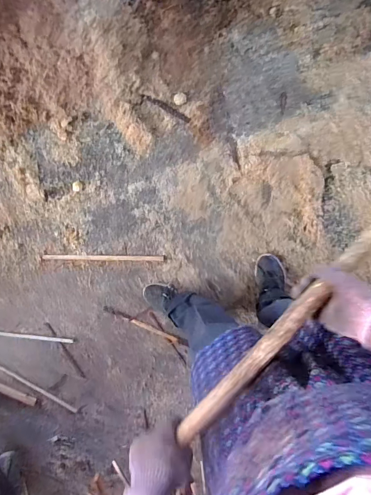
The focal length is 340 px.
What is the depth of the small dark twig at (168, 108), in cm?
127.3
